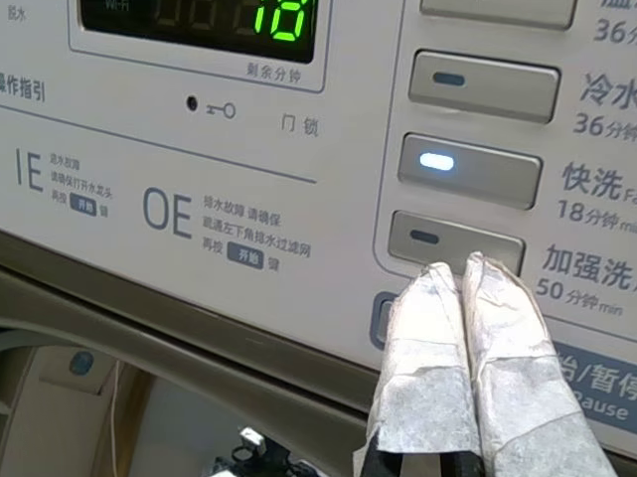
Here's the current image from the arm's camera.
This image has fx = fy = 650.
Input: In the real world, how wide is the fast-wash button at (470, 168)? Report lengths in centimeters.
Output: 1.1
Input: How far off is the display from whoever took this picture? Report lengths in centimeters.
Output: 15.4
Input: How much distance separates the camera from the bottom program button at (435, 238)? Report lengths in centimeters.
Output: 15.4
Input: I'd like the real length of the fast-wash button at (470, 168), please. Report lengths in centimeters.
Output: 3.3
Input: Calculate the distance from the bottom program button at (435, 238) to the fast-wash button at (470, 168). Report lengths in centimeters.
Output: 1.8
